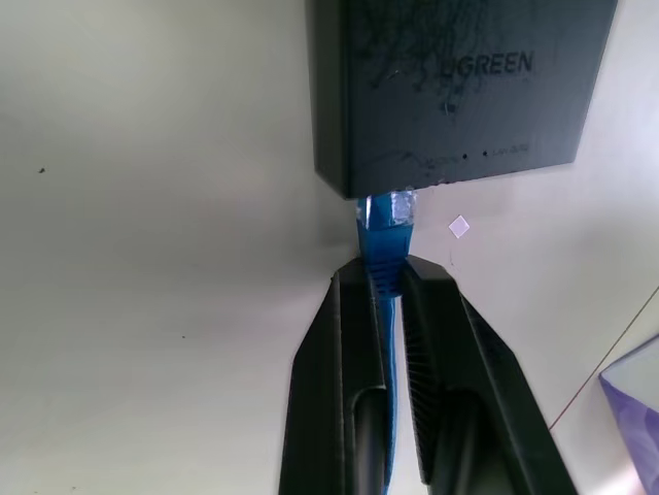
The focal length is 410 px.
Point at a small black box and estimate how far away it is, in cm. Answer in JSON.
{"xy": [436, 92], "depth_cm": 6.3}
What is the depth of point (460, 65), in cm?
6.2
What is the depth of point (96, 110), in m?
0.068
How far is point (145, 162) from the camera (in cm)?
7.4
